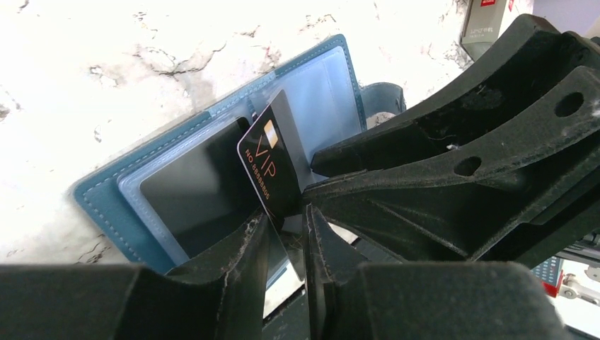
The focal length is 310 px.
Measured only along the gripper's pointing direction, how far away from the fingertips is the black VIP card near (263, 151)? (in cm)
1.0 cm more.
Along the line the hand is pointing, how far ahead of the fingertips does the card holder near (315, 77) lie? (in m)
I'd say 0.071 m.
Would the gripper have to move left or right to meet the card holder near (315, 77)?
For the card holder near (315, 77), it's right.
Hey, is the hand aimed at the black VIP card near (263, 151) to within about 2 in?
Yes.
